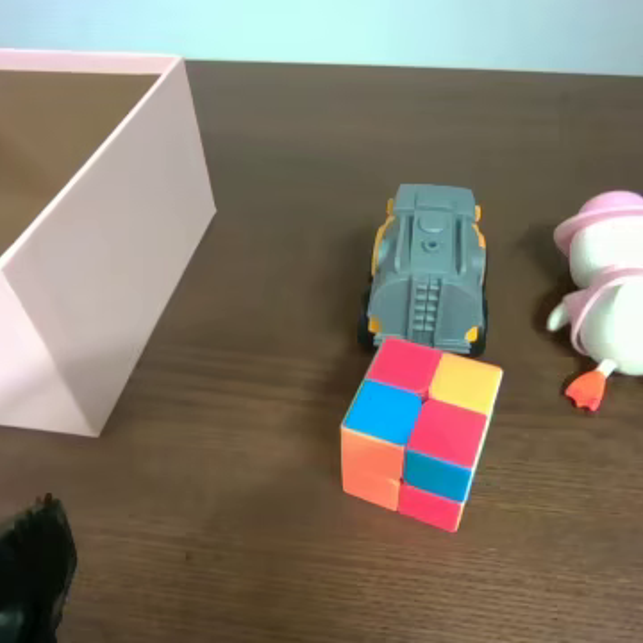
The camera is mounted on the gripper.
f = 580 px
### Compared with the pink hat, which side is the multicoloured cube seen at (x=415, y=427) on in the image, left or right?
Left.

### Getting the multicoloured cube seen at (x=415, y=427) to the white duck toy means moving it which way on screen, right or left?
Right.

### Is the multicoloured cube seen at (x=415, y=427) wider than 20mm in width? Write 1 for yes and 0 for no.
1

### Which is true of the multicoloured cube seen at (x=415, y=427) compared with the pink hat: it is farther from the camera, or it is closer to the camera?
Closer.

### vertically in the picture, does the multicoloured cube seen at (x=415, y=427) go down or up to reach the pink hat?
Up.

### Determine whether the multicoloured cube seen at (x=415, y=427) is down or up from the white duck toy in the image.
Down.

